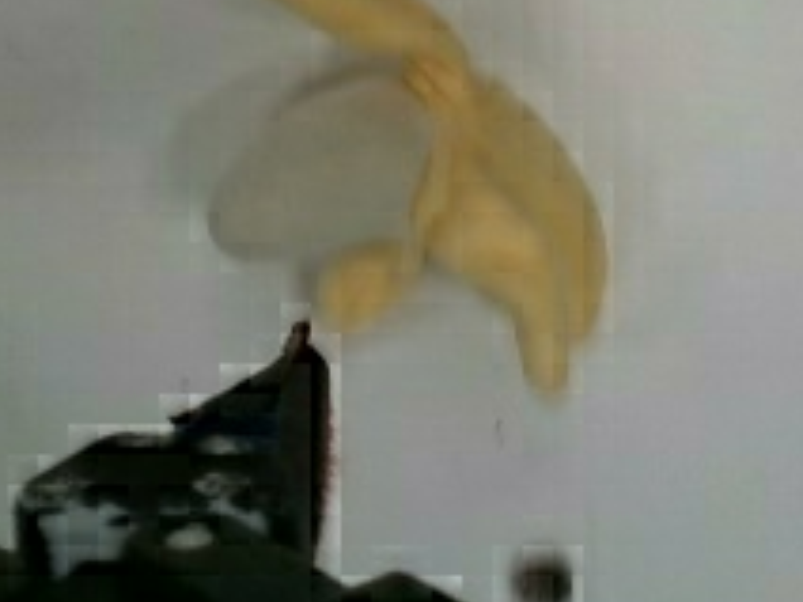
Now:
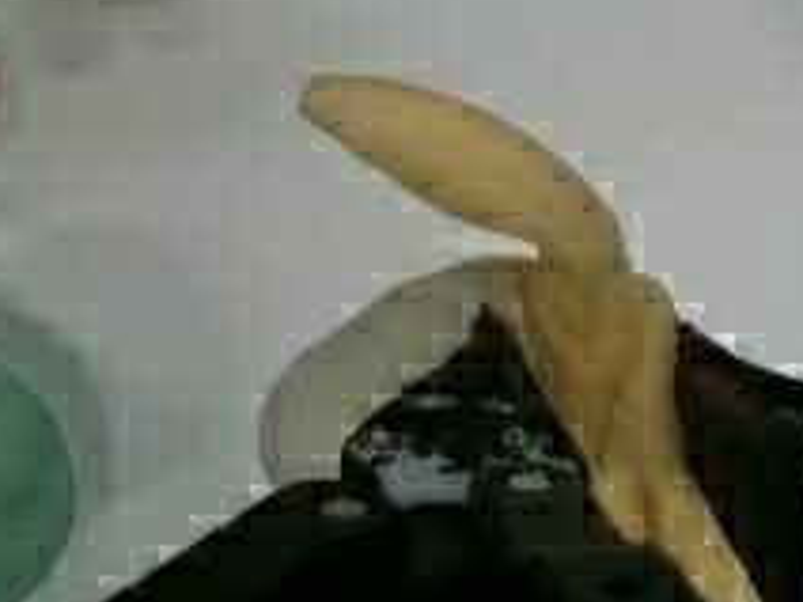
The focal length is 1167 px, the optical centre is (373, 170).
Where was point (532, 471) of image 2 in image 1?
on the gripper
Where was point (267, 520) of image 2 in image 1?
on the gripper
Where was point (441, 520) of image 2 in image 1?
on the gripper
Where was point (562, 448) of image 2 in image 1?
on the gripper
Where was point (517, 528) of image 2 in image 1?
on the gripper
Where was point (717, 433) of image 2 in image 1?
on the gripper
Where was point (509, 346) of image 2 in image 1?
on the gripper
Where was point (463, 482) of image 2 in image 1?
on the gripper
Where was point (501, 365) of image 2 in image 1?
on the gripper
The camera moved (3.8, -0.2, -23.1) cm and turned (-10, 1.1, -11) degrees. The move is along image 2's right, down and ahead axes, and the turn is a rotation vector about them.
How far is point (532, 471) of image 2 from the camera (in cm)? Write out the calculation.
In image 1: it moves with the camera, so can't triangulate
Depth by eye ≈ 11.6 cm
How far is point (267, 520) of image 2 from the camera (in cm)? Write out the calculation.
In image 1: it moves with the camera, so can't triangulate
Depth by eye ≈ 10.5 cm
